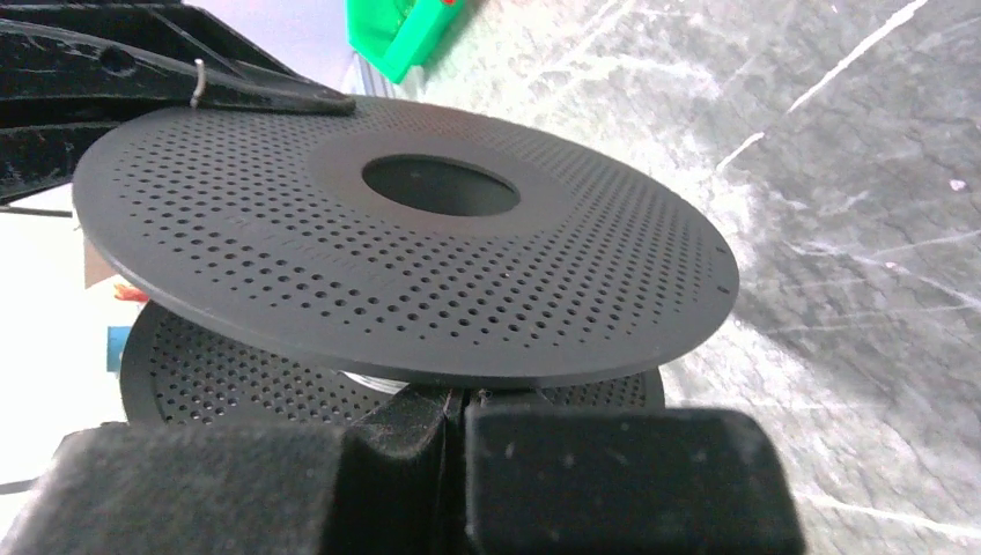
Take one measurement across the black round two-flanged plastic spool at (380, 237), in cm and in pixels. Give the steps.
True span ≈ 16.7 cm
Edge pixels: (74, 185), (735, 297)
Span in the image = √((735 - 74)² + (297 - 185)²) = 670 px
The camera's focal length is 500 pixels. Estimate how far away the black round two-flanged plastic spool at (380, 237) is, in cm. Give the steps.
Distance from the camera = focal length × true span / span in the image = 500 × 16.7 / 670 = 12.5 cm
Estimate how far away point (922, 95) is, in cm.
19.4
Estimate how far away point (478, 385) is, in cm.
9.3
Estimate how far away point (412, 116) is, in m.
0.216
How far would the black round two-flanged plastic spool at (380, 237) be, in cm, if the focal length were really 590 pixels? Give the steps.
Distance from the camera = focal length × true span / span in the image = 590 × 16.7 / 670 = 14.7 cm
